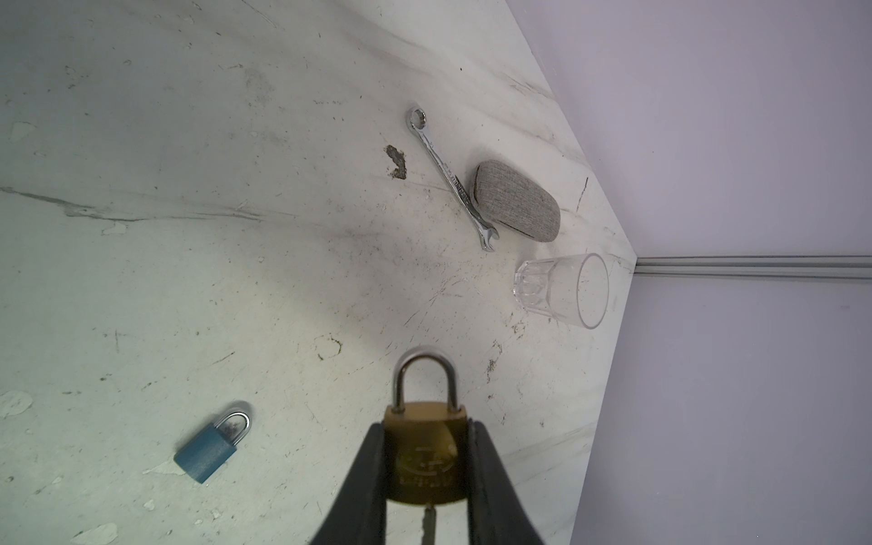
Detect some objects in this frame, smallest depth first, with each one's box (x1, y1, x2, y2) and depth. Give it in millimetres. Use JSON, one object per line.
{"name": "blue padlock", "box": [173, 408, 251, 484], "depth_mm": 195}
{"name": "silver wrench", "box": [406, 106, 499, 252], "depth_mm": 304}
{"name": "clear drinking glass", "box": [513, 253, 609, 329], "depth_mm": 335}
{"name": "gray fabric case", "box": [472, 160, 560, 242], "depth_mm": 339}

